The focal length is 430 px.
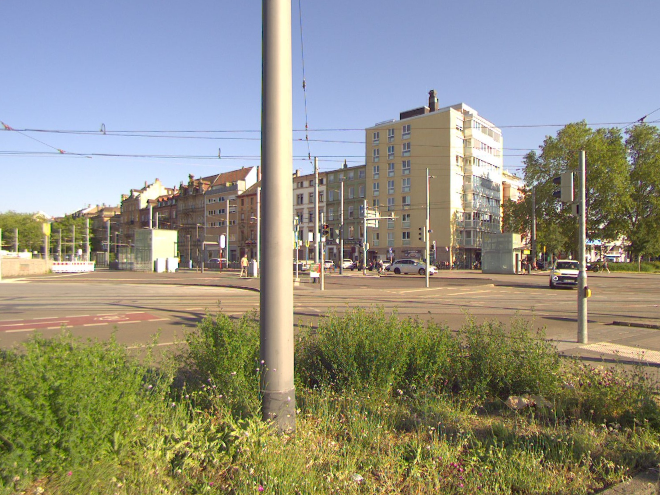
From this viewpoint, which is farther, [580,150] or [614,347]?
[580,150]

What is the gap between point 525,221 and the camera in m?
60.1

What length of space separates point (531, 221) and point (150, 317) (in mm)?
56178

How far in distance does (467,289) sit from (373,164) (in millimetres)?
54812

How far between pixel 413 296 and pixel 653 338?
28.0 feet

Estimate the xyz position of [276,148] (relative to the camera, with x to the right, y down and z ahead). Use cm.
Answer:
(-44, -78, 355)

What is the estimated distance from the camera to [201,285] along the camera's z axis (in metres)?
21.5

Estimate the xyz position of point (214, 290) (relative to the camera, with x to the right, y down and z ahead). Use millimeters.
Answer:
(-4884, 1759, 18334)

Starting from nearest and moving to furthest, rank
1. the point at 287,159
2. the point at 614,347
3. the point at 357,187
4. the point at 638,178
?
the point at 287,159 < the point at 614,347 < the point at 638,178 < the point at 357,187

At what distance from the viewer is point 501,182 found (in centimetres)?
7845

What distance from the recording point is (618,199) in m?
56.2

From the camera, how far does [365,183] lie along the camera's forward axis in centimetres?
7295

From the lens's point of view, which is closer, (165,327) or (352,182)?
(165,327)

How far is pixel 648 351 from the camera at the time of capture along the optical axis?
22.6 ft

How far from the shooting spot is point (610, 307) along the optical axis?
12504 mm

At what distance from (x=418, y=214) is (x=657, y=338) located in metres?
58.8

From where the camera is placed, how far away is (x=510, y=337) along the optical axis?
8526 mm

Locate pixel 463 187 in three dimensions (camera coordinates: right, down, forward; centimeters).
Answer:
(2055, -887, 6595)

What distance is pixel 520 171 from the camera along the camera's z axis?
6463 centimetres

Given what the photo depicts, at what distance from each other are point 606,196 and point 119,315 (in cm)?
7452

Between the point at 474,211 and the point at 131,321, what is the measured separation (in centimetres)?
6330

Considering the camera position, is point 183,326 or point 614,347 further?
point 183,326

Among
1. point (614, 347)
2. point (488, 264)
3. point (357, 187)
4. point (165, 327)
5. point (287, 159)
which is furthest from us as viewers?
point (357, 187)
